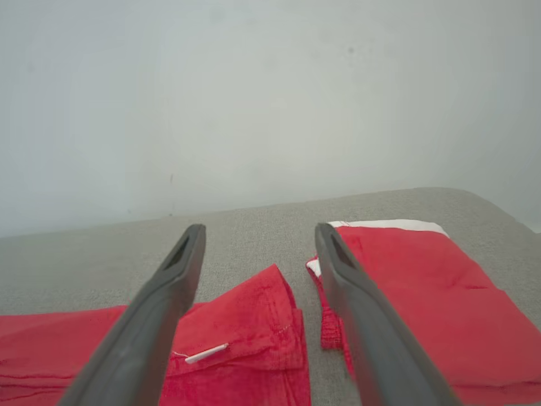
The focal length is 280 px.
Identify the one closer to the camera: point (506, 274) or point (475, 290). Point (475, 290)
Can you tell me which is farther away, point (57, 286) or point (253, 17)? Point (253, 17)
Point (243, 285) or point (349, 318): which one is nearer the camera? Point (349, 318)
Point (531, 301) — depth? 24.3 cm
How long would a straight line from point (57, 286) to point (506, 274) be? 48.5 cm
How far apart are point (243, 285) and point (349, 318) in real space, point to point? 17.3 cm
